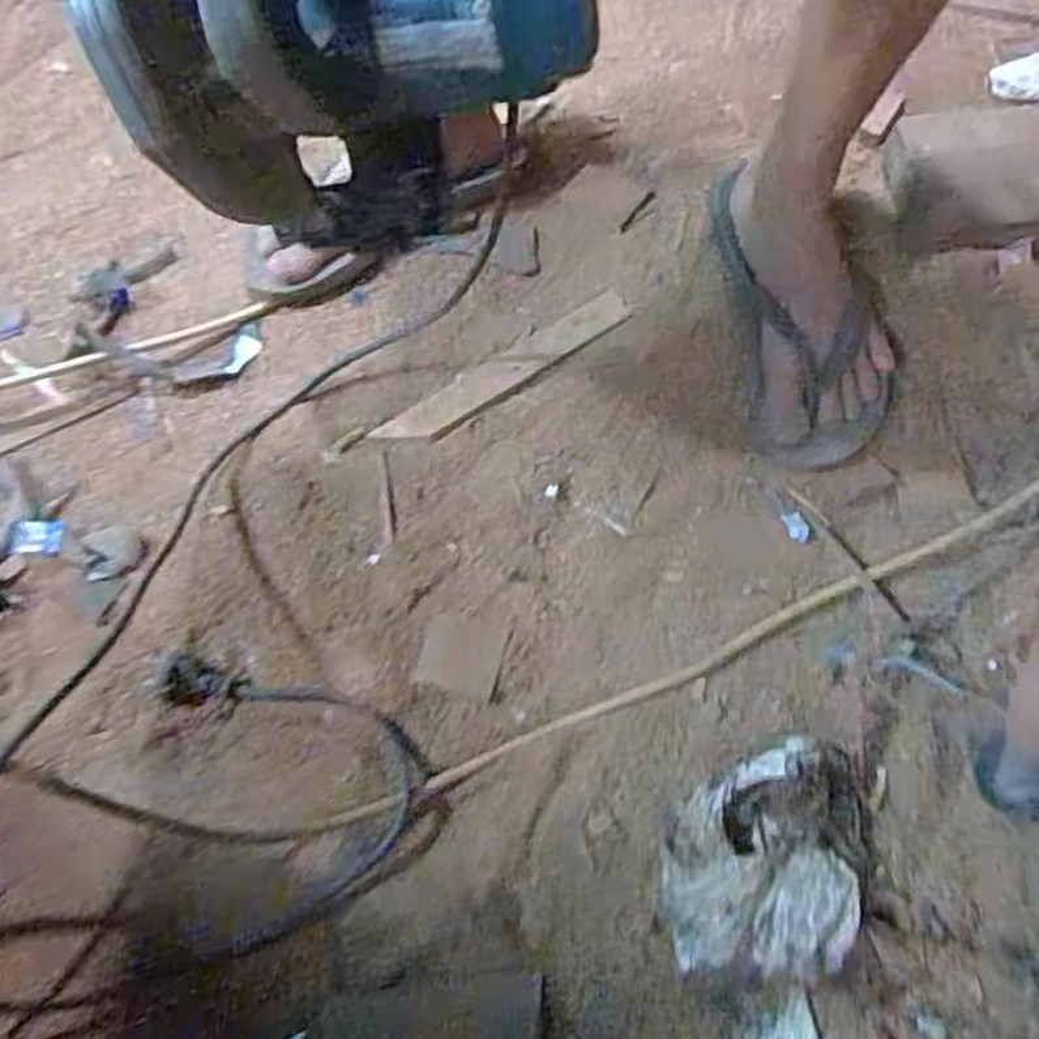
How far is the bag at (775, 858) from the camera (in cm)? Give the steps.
Edges: (793, 734), (793, 980)
Actual size ≈ 15.6 cm
Apparent size = 980 − 734 = 246 px
Focal length ≈ 880 px
Depth = focal length × actual size / apparent size = 880 × 15.6 / 246 = 55.8 cm
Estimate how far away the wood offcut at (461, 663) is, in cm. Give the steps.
Edges: (420, 644), (502, 665)
Actual size ≈ 6.2 cm
Apparent size = √((502 − 420)² + (665 − 644)²) = 85 px
Depth = focal length × actual size / apparent size = 880 × 6.2 / 85 = 64.2 cm
